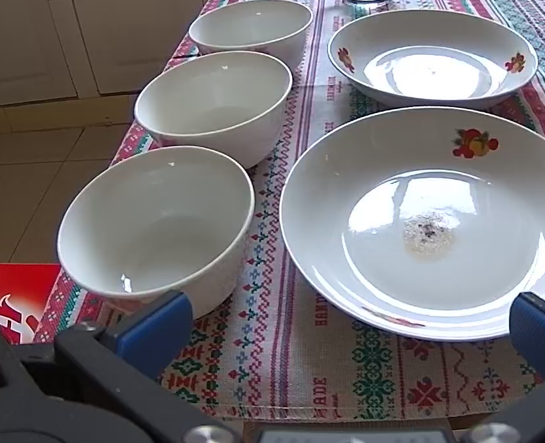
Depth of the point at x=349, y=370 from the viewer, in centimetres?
About 22.5 cm.
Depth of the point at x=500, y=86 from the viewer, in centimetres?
About 36.1 cm.
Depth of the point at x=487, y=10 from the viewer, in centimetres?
About 49.6 cm.
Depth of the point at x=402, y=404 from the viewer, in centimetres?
About 20.9 cm.
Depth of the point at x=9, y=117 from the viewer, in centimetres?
About 143.3 cm.
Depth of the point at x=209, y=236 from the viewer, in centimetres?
About 28.1 cm.
